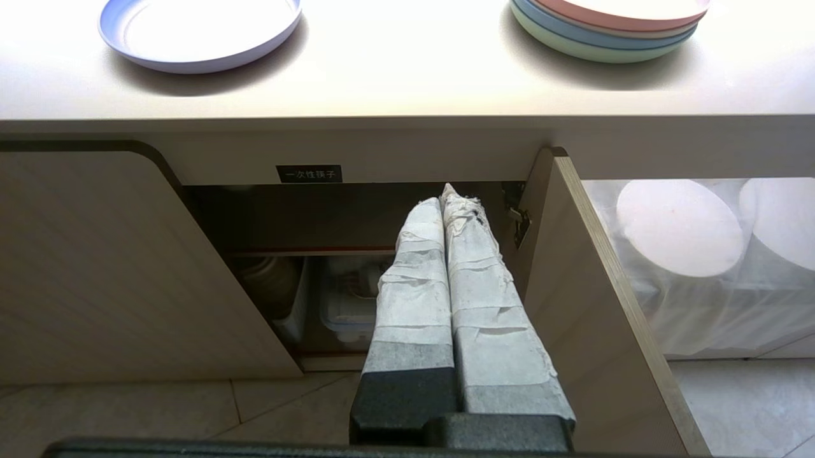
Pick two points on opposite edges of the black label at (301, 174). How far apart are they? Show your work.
Physical size ≈ 6.7 cm
Opposite edges: (278, 174), (342, 174)
Apparent size = 342 - 278 = 64 px
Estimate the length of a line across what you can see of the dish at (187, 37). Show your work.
Physical size ≈ 17.0 cm
Opposite edges: (101, 37), (288, 37)
Apparent size = 288 - 101 = 187 px
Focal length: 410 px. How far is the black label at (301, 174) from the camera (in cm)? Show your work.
Depth = focal length · physical size / apparent size = 410 · 6.7 / 64 = 42.9 cm
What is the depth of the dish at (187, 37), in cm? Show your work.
Depth = focal length · physical size / apparent size = 410 · 17.0 / 187 = 37.3 cm
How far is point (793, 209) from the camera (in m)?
0.879
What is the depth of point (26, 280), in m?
0.579
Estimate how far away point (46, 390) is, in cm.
108.1
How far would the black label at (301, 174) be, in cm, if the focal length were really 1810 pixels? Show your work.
Depth = focal length · physical size / apparent size = 1810 · 6.7 / 64 = 189.5 cm
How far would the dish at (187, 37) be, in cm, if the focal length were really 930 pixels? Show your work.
Depth = focal length · physical size / apparent size = 930 · 17.0 / 187 = 84.5 cm
